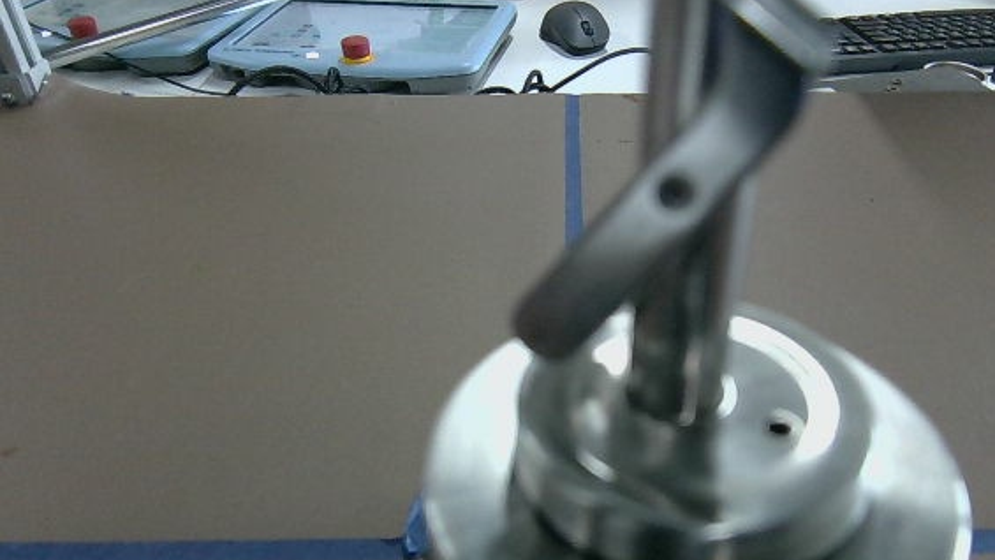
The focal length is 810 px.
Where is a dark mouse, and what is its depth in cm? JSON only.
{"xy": [573, 27], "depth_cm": 94.1}
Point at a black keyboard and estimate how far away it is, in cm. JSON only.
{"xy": [960, 37], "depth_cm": 92.9}
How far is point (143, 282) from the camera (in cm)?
41.1
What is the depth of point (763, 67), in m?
0.108
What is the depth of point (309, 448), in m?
0.323
